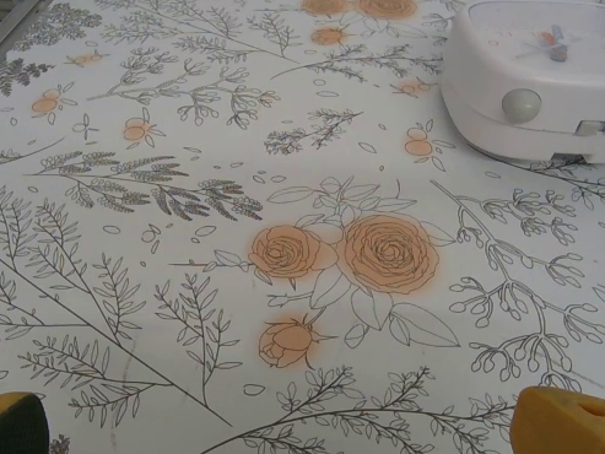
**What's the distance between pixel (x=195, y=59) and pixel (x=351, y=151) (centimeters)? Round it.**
12cm

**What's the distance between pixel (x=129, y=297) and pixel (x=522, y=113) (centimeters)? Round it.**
17cm

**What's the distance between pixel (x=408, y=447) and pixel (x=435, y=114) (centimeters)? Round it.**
17cm

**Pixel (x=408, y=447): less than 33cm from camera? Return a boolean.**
True

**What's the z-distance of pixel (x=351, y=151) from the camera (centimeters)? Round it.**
23cm

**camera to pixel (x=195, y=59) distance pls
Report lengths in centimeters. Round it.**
28cm

